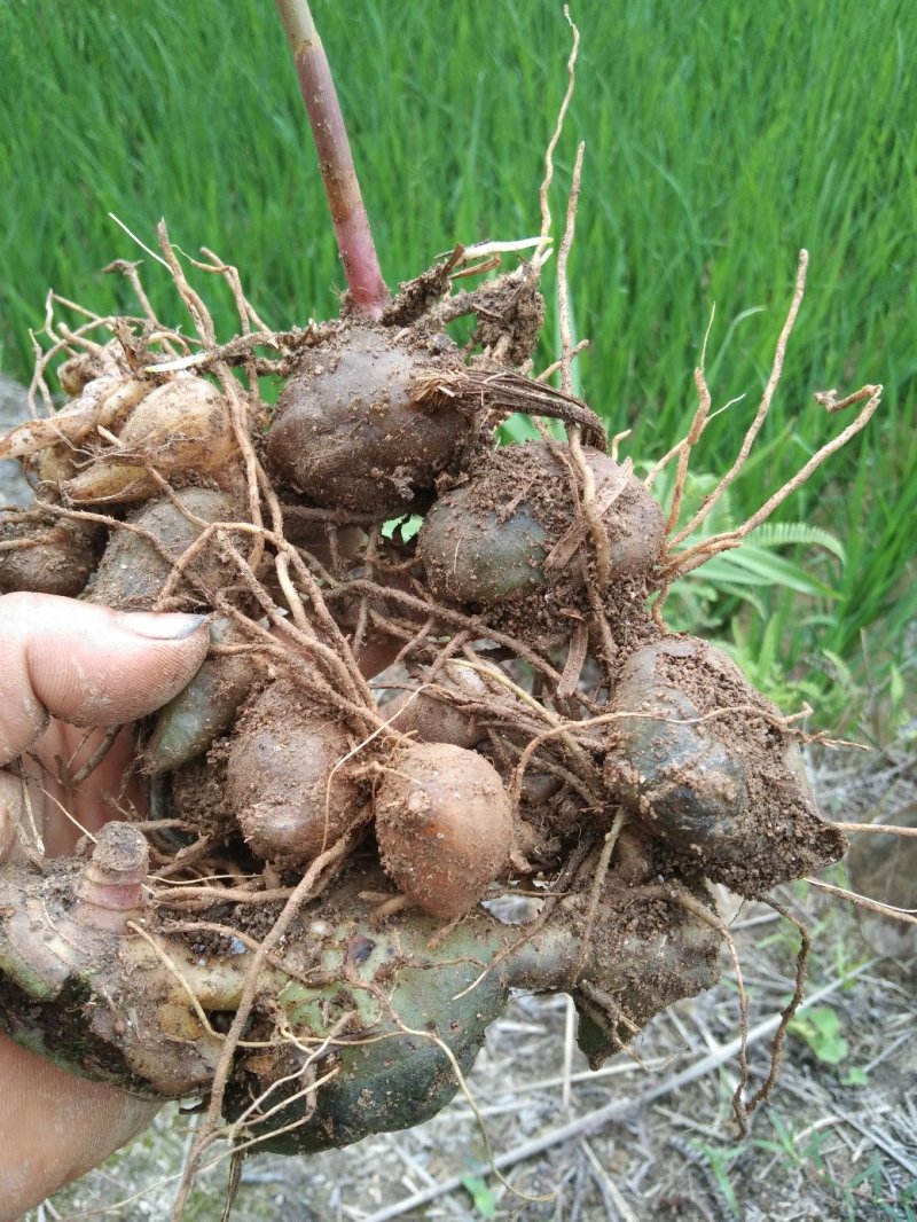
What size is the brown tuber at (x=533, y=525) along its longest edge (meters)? 0.042
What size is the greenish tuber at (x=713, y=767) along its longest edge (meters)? 0.046
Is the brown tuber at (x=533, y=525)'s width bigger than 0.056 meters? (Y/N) N
